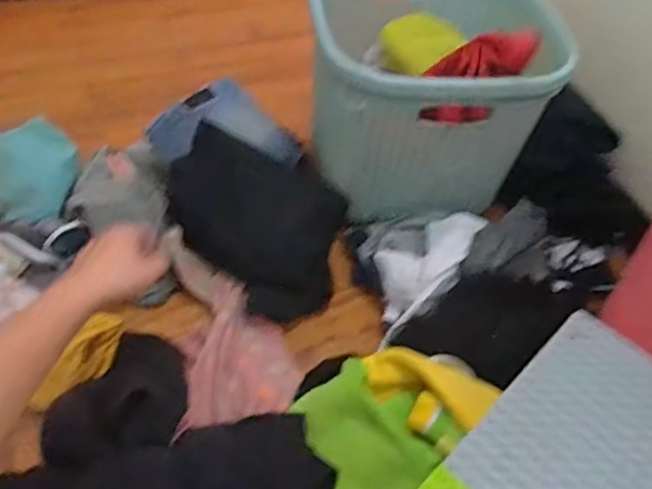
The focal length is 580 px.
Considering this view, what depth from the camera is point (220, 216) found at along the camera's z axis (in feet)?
3.137

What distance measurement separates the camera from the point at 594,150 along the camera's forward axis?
110.1 centimetres

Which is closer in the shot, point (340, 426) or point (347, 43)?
point (340, 426)

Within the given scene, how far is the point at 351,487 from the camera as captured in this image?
0.676 metres

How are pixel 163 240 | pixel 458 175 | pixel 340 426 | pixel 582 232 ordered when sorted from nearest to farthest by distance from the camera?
1. pixel 340 426
2. pixel 163 240
3. pixel 458 175
4. pixel 582 232

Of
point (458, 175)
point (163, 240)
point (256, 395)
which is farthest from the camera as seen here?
point (458, 175)

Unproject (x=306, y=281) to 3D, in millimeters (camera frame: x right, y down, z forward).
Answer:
(-33, 62, 985)

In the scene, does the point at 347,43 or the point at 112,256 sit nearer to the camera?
the point at 112,256

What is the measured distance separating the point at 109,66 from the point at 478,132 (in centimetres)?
89.4

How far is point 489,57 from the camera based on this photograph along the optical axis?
33.91 inches

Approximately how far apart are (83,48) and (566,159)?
1111mm

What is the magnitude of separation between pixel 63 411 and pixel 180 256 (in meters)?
0.286

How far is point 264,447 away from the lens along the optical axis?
70.4cm

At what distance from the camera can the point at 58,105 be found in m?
1.264

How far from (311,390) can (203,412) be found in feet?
0.552

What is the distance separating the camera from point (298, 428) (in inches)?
28.61

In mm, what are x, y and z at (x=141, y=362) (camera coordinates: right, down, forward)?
(-242, 155, 758)

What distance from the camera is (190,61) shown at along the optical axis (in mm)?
1395

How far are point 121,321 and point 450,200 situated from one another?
593 millimetres

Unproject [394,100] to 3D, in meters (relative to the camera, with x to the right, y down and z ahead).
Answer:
(0.103, -0.218, 0.876)

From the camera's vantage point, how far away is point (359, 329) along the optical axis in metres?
0.975

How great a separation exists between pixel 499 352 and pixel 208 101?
26.71 inches

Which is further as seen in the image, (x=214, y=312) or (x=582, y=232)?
(x=582, y=232)
